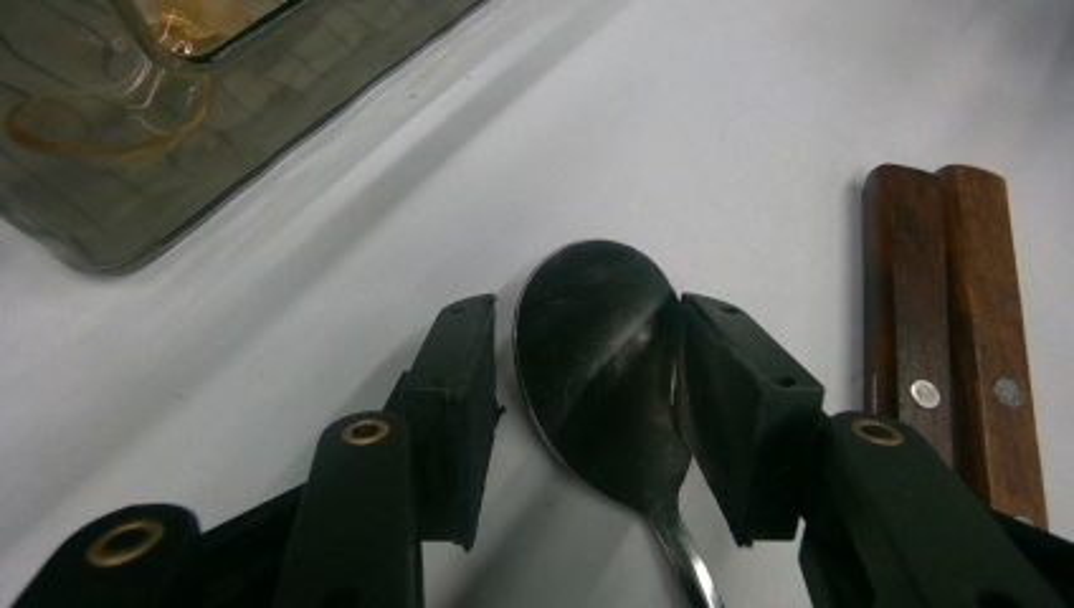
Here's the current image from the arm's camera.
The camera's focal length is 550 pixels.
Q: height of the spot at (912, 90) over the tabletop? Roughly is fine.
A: It's 0.00 meters up.
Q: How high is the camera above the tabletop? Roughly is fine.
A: It's 0.11 meters up.
